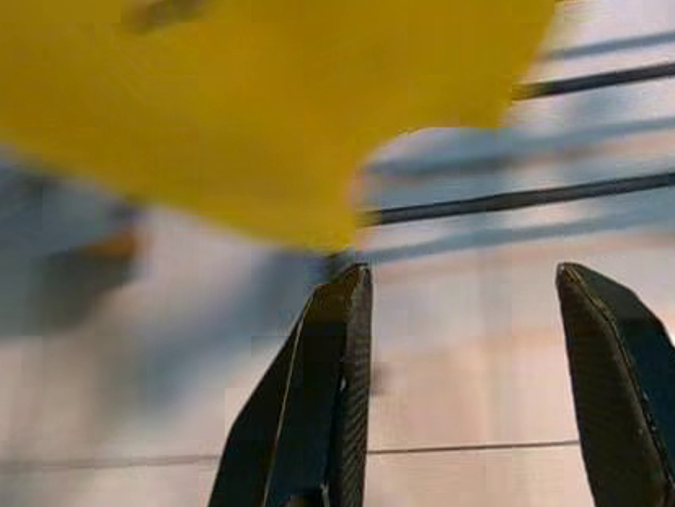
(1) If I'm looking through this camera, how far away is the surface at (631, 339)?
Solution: 0.076 m.
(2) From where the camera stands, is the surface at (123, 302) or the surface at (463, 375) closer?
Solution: The surface at (463, 375).
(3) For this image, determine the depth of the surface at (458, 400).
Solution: 0.695 m.
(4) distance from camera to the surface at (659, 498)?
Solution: 0.070 m.
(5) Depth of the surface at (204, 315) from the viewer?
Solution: 0.834 m.
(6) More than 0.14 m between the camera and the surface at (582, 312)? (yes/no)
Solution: No.
